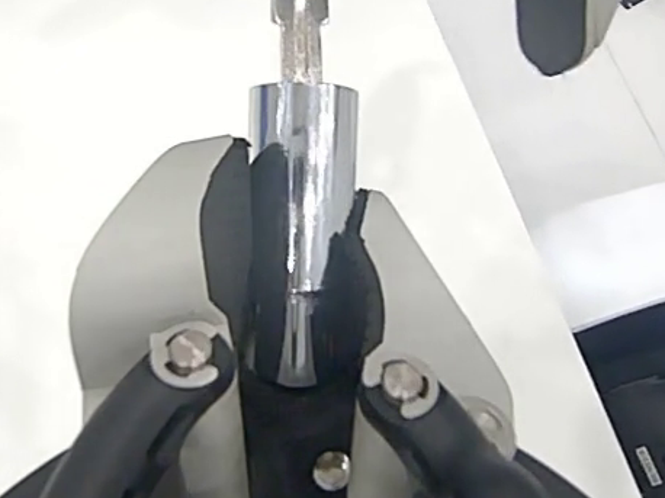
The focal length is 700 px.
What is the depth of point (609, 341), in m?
0.742
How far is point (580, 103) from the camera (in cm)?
130.2
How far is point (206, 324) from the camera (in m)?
0.086
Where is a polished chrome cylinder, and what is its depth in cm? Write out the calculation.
Position in the image: (304, 127)
Edges: (304, 82), (304, 385)
Span in pixels = 385 - 82 = 303 px
Real span ≈ 4.8 cm
Distance = focal length · real span / span in pixels = 700 · 4.8 / 303 = 11.1 cm
